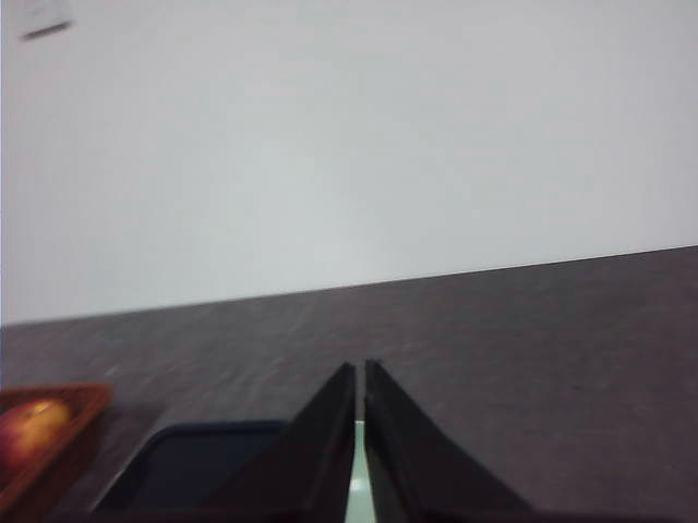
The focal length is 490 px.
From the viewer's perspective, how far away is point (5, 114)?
788mm

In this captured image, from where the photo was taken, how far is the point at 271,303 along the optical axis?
0.806 meters

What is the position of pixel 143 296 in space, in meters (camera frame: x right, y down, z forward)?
(-0.383, 0.065, 0.882)

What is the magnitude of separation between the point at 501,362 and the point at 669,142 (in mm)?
383

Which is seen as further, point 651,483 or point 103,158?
point 103,158

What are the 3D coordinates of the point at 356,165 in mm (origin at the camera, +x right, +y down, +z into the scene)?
(-3, -141, 727)

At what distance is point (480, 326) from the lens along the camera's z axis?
61.1 cm

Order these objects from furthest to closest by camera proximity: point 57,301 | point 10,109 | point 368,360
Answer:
point 57,301 > point 10,109 > point 368,360

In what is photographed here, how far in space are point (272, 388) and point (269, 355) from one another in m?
0.075

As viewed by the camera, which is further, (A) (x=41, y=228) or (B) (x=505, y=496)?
(A) (x=41, y=228)

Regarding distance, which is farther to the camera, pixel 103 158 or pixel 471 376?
pixel 103 158

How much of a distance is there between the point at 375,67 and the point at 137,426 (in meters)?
0.539

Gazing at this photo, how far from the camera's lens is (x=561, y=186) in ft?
2.269

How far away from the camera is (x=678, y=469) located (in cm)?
36.7

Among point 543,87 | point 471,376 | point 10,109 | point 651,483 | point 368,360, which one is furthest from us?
point 10,109

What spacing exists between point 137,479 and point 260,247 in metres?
0.408

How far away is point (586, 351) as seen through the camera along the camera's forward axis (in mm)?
521

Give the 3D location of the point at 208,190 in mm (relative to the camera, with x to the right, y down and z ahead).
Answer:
(-236, -111, 781)

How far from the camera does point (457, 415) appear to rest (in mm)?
471

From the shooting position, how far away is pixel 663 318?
1.796 ft

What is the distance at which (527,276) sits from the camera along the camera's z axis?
2.326 feet

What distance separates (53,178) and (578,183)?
2.686 ft

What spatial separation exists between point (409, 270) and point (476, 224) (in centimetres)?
12.5
